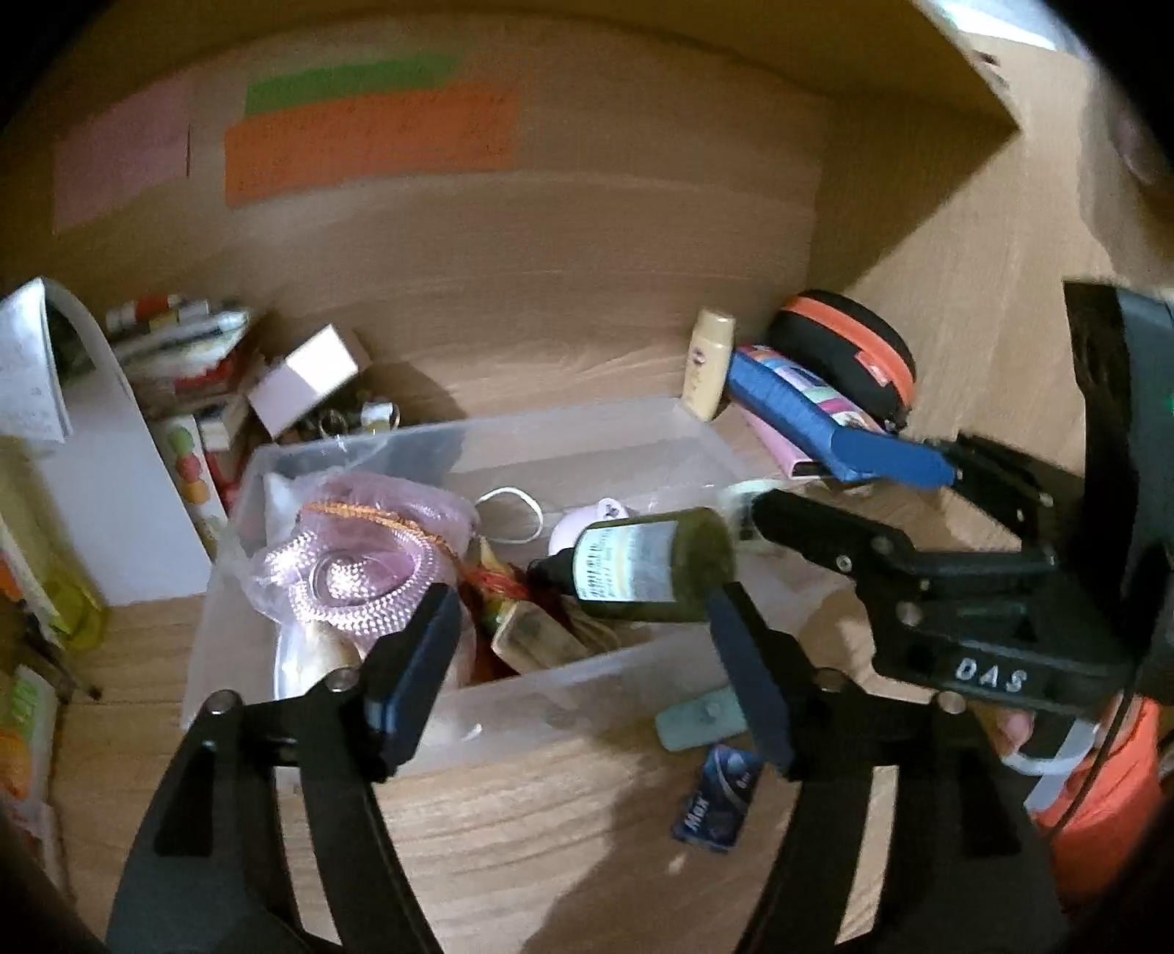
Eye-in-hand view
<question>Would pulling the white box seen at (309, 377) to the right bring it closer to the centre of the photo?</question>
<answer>yes</answer>
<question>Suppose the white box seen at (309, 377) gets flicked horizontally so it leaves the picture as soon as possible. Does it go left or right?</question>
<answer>left</answer>
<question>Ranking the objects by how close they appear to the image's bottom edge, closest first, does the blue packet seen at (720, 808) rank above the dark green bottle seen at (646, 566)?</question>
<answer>yes</answer>
